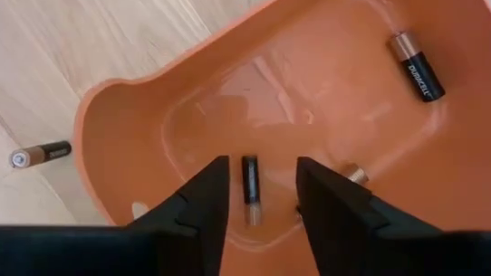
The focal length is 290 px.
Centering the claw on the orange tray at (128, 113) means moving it 6.5 cm left and 0.5 cm up.
